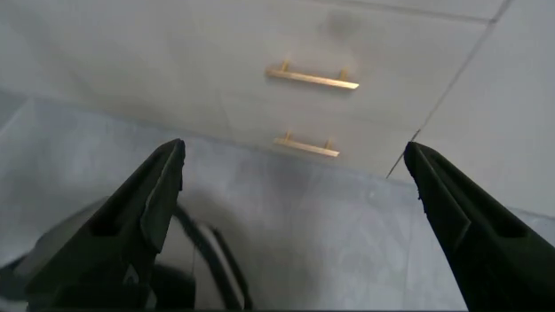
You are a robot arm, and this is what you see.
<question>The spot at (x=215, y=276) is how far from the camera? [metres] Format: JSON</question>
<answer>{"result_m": 0.723}</answer>
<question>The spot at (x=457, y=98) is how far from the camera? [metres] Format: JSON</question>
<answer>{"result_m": 0.458}</answer>
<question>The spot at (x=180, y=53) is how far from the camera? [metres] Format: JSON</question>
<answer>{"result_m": 0.539}</answer>
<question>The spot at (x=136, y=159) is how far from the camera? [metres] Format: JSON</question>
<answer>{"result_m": 0.884}</answer>
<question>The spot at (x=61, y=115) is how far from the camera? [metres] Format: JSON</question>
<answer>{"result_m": 0.983}</answer>
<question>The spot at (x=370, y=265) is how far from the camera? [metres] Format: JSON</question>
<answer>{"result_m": 0.705}</answer>
